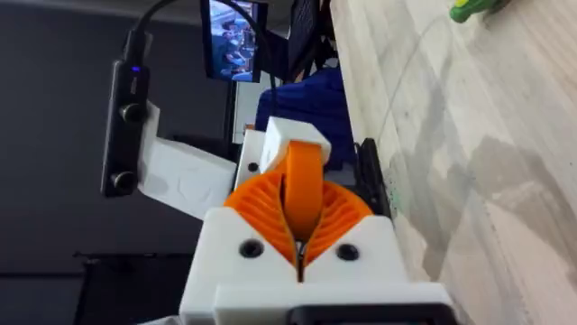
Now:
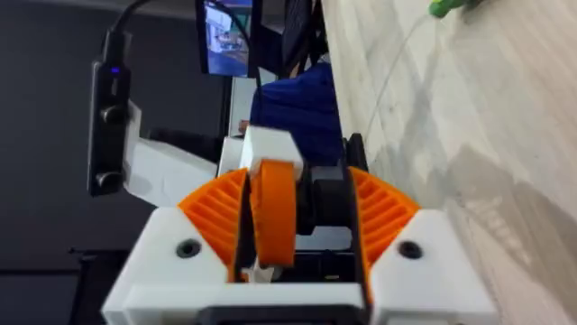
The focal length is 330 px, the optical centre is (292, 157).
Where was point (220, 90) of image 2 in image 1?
[225, 95]
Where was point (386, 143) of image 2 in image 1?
[401, 149]
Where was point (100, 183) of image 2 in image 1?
[115, 184]
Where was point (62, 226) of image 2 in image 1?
[67, 229]
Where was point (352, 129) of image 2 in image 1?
[364, 134]
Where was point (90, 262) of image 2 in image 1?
[93, 265]
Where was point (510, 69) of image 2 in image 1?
[538, 74]
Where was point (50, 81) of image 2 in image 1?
[56, 85]
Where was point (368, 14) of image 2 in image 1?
[380, 19]
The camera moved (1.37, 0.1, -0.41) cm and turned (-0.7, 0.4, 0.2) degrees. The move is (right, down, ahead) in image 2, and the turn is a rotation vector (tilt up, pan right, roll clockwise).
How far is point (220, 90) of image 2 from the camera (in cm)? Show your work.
Same point in image 1: (225, 95)
Lens distortion: small
Corrected for the turn = (225, 95) rotated by (0.7, -0.4, -0.2) degrees = (222, 91)
Shift in x = 222 − 220 = 2 px, too small to triangulate
Depth by eye ≈ 284.7 cm
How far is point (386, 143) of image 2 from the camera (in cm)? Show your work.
Same point in image 1: (401, 149)
Lens distortion: small
Corrected for the turn = (401, 149) rotated by (0.7, -0.4, -0.2) degrees = (398, 145)
Shift in x = 398 − 386 = 12 px
Pixels from centre = 398 − 292 = 106 px
Depth = (focal length × move right − pixels from centre × move ahead) ÷ shift = (330 × 1.37 − 106 × (-0.41)) ÷ 12 = (452.1 − (-43.46)) ÷ 12 = 495.56 ÷ 12 = 41.3 cm
